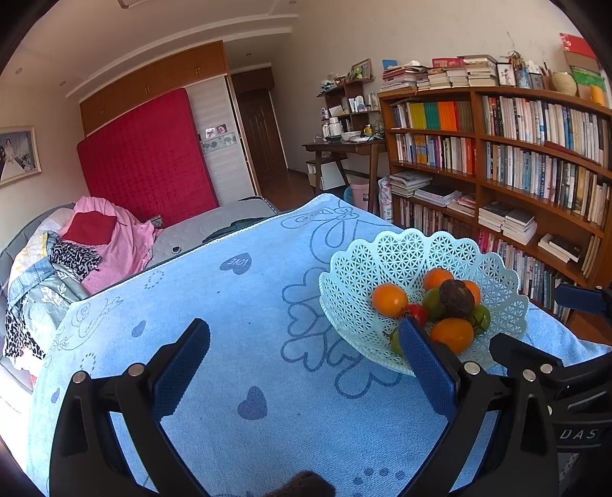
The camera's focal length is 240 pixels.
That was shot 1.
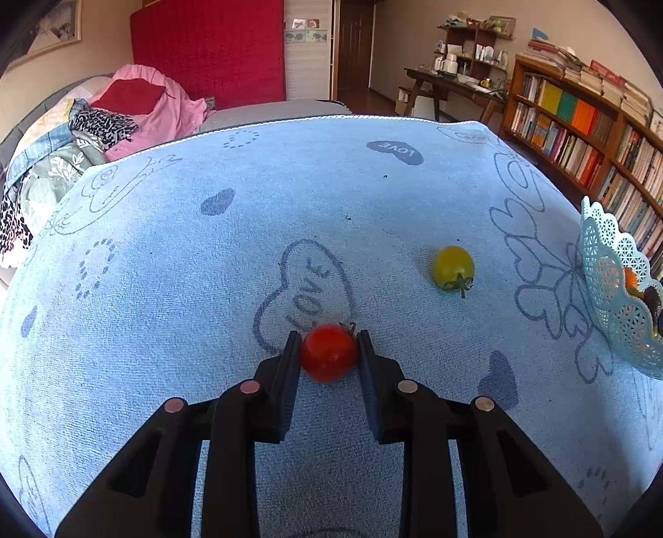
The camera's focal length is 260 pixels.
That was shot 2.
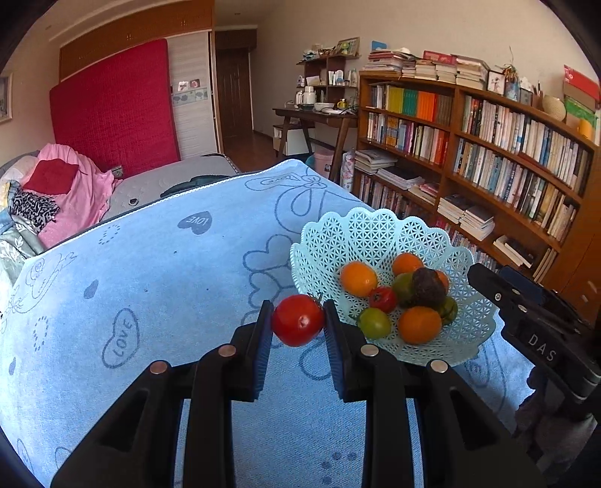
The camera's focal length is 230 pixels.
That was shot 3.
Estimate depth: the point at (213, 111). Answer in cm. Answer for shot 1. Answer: 269.1
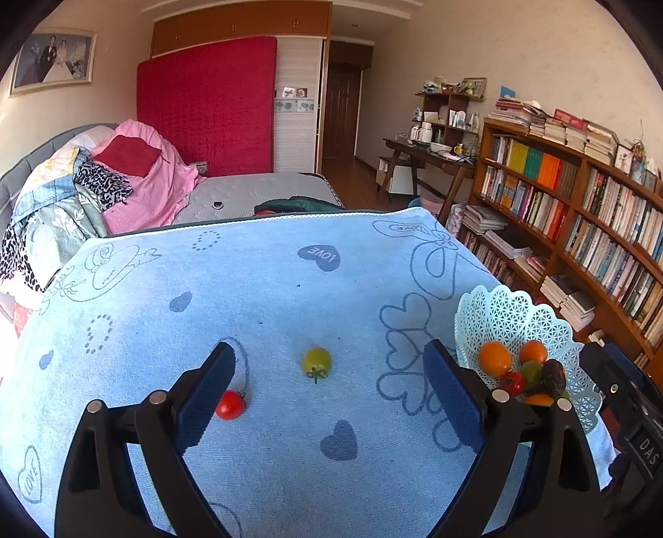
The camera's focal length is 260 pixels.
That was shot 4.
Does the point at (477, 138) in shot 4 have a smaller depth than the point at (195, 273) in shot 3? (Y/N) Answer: N.
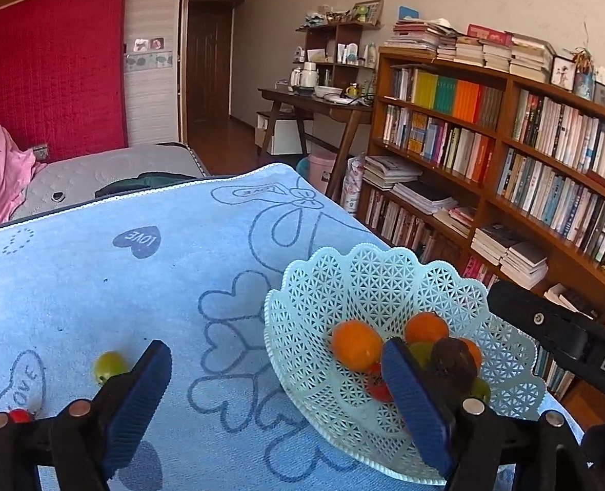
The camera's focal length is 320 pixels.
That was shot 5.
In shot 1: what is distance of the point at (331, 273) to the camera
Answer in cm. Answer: 24.8
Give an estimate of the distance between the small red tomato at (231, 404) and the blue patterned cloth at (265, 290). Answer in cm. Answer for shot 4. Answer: 16.9
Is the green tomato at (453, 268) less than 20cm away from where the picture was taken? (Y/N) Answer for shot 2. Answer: Y.
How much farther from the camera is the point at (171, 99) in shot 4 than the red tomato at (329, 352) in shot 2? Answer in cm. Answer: 193.2
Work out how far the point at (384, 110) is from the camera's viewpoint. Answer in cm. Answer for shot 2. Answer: 303.4
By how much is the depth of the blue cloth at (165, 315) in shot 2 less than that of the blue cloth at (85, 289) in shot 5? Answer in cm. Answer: 13.6
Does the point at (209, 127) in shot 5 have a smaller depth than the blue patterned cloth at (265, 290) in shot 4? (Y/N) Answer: N.
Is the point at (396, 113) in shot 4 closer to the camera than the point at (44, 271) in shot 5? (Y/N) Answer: N.
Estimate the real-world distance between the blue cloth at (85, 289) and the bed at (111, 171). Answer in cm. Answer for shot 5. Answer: 153.8
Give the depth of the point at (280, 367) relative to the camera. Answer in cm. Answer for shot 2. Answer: 9.1
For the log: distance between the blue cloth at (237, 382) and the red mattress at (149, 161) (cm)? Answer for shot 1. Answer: 312.8
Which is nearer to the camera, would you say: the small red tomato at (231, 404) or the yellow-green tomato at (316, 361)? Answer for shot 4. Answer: small red tomato
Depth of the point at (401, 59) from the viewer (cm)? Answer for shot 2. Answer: 274.5
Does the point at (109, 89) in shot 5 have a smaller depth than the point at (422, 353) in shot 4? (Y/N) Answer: N.
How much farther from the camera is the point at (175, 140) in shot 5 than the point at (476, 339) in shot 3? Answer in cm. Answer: 290.9
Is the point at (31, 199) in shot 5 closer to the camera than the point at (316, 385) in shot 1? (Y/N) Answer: N.
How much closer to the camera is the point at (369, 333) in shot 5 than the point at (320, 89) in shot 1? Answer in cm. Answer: 239.6
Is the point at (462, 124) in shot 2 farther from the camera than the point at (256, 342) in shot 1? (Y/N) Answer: Y.
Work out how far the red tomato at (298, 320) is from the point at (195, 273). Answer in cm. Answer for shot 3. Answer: 21.6
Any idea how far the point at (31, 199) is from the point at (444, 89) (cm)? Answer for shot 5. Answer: 213.4
